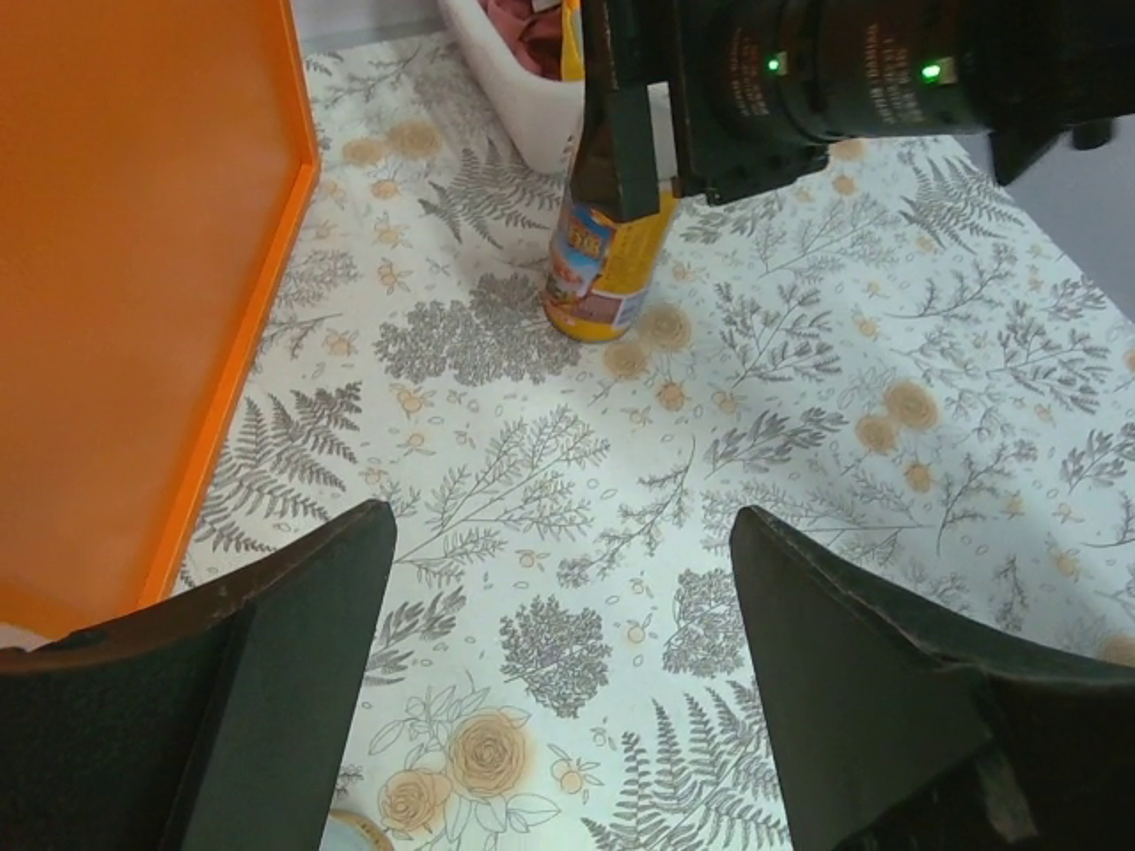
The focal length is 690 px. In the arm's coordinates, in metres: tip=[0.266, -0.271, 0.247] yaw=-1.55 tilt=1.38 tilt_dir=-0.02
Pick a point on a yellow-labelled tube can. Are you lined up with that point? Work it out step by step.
Yellow-labelled tube can: at (610, 266)
Where the gripper would land if lowered vertically: (477, 688)
Gap right in the picture: about 0.057 m
Gap up in the picture: about 0.219 m
Picture right, in the arm's axes = (cos(yaw), sin(yaw)) = (cos(-1.55), sin(-1.55)) = (0.021, -1.000)
Picture up, in the arm's axes = (-sin(yaw), cos(yaw)) = (1.000, 0.021)
Move = gap right * picture right + gap up * picture up = 0.057 * (0.021, -1.000) + 0.219 * (1.000, 0.021) = (0.220, -0.052) m
Target = tip + move = (0.266, -0.271) + (0.220, -0.052) = (0.486, -0.323) m
Length of the move = sqrt(0.220^2 + (-0.052)^2) = 0.226 m
Lined up (within 0.02 m)? 0.226 >= 0.02, so no
